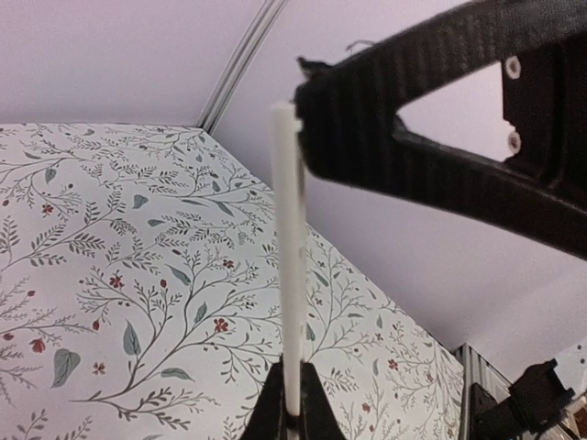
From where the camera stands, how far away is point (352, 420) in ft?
0.86

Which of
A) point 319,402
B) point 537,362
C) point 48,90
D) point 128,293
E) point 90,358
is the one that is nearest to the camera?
point 319,402

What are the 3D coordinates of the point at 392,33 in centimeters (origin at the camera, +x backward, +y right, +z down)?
(-48.6, 18.5, -33.5)

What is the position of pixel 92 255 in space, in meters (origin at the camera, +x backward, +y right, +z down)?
(-0.251, -0.186, 0.037)

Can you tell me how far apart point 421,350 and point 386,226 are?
9.17 inches

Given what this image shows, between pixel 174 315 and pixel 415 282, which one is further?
pixel 415 282

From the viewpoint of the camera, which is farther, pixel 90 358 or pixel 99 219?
pixel 99 219

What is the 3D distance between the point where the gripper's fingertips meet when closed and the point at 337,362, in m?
0.26

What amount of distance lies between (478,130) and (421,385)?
0.41m

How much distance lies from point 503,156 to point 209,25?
1.891ft

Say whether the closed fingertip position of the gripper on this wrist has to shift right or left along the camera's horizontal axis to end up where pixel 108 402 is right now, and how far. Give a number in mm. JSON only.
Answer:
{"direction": "left", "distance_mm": 126}

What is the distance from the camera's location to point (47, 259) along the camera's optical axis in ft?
0.71

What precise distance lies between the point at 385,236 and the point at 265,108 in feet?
1.17

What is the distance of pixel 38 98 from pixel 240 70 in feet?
1.37

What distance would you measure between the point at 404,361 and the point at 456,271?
220mm

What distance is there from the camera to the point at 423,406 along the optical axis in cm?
32.4

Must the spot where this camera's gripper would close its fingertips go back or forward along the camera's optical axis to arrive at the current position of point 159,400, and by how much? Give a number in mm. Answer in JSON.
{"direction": "forward", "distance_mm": 95}

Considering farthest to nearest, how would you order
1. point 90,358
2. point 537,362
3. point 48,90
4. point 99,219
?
point 537,362 > point 48,90 > point 99,219 > point 90,358

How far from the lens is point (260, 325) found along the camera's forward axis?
1.008 feet

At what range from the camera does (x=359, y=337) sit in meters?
0.38

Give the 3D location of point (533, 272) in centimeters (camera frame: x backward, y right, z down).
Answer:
(-44.6, 44.0, 10.3)

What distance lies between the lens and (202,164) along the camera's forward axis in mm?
515

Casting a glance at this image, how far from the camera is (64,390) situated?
0.15 metres

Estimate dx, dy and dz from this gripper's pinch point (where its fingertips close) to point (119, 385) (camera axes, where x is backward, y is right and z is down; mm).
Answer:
(-86, -124, 70)

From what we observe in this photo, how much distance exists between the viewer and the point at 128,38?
1.283 feet

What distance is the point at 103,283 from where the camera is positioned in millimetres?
238

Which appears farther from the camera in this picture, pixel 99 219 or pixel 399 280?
pixel 399 280
